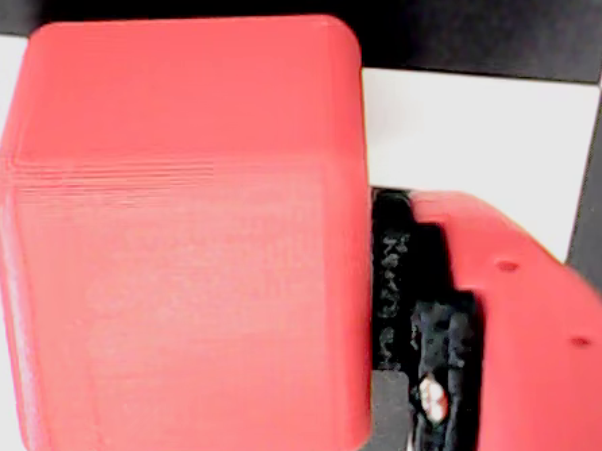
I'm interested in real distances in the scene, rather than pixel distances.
How far off is the spot at (589, 27) from the spot at (513, 11)? Don't use digits.
Answer: One centimetre.
How much distance separates the camera from the spot at (577, 47)? Don't use digits.
Answer: Thirteen centimetres.
Could you estimate how far the spot at (548, 14) is from the camera? Don't use digits.
Answer: Thirteen centimetres.
9.3 centimetres: is the spot at (513, 11) farther than that from the camera?
Answer: Yes.
Tell me if the spot at (543, 20) is beyond 20 centimetres from the camera.
Answer: No.
